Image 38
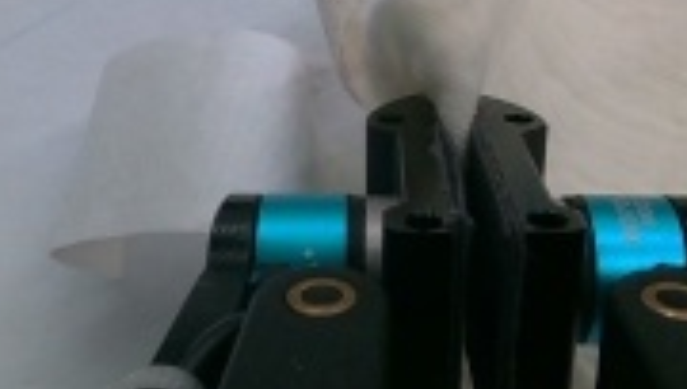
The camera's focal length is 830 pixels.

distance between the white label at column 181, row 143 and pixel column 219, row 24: 57 millimetres
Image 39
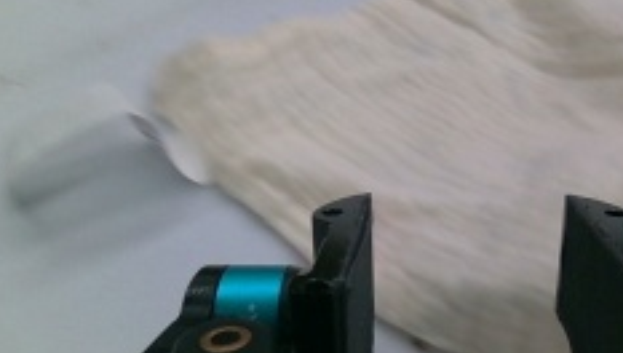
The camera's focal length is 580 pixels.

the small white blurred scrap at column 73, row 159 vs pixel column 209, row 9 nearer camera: the small white blurred scrap at column 73, row 159
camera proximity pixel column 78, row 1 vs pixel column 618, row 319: pixel column 618, row 319
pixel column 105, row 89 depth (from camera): 243 millimetres
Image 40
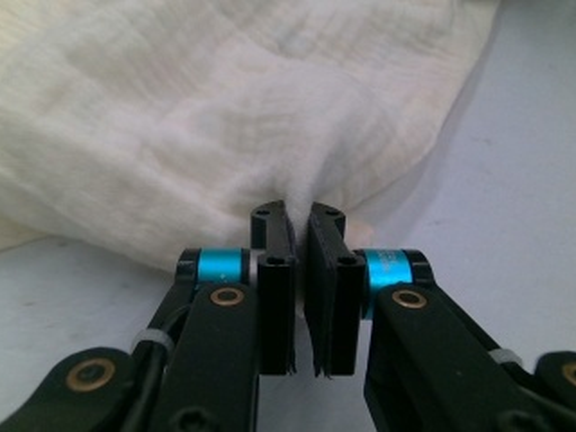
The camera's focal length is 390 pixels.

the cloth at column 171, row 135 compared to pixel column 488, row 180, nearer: the cloth at column 171, row 135
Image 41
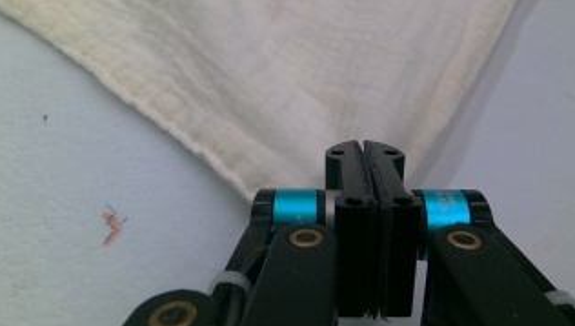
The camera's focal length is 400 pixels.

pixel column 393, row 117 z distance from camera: 137 millimetres
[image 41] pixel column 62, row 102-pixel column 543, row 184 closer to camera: pixel column 543, row 184
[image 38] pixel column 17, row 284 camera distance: 129 millimetres
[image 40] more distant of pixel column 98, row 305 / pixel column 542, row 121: pixel column 542, row 121
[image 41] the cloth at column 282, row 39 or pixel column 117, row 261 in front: pixel column 117, row 261
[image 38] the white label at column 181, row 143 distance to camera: 99 millimetres
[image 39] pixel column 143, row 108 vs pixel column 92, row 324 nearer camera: pixel column 92, row 324
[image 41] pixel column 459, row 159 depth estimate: 127 millimetres
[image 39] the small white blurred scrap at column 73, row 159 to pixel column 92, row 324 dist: 68 millimetres
